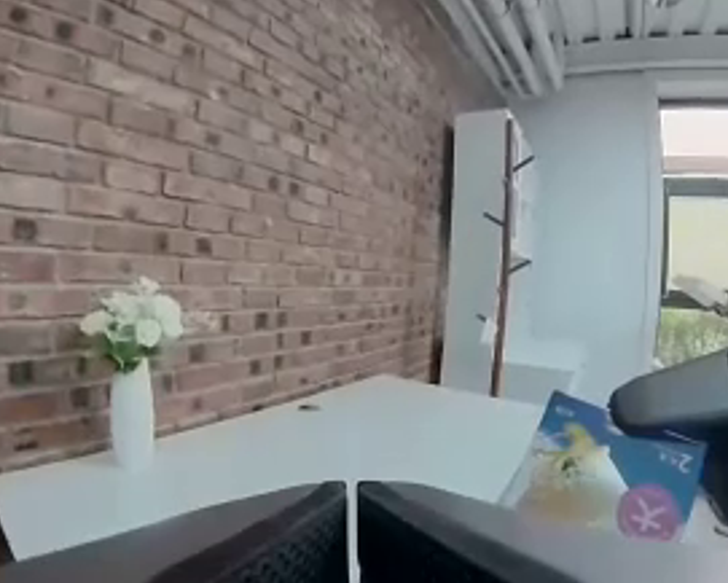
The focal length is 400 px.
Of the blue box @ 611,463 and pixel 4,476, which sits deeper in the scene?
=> Pixel 4,476
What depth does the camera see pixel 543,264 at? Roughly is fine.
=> 286 cm
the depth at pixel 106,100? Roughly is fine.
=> 62 cm
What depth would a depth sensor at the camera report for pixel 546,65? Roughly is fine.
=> 231 cm
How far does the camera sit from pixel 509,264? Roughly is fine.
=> 148 cm
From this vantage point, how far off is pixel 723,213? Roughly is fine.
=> 252 cm
